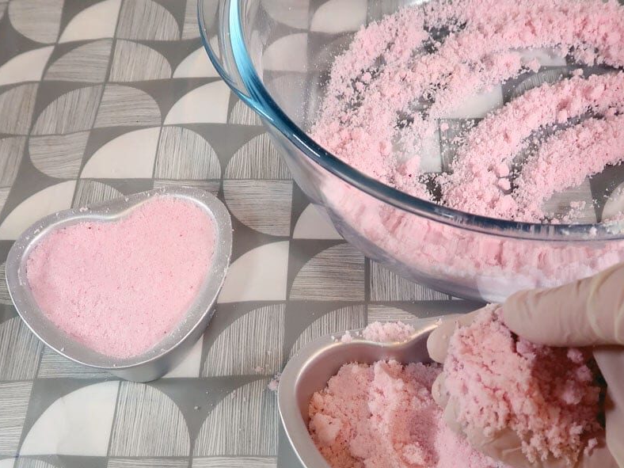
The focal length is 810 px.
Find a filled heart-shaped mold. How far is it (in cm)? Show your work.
Pixel: (124, 278)
Edge pixels: (19, 310), (230, 244)
Apparent size = sqrt((230 - 19)**2 + (310 - 244)**2) = 221 px
Real size ~ 8.9 cm
Depth = focal length * real size / apparent size = 810 * 8.9 / 221 = 32.6 cm
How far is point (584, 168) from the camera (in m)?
0.343
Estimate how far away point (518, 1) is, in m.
0.387
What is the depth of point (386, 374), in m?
0.298
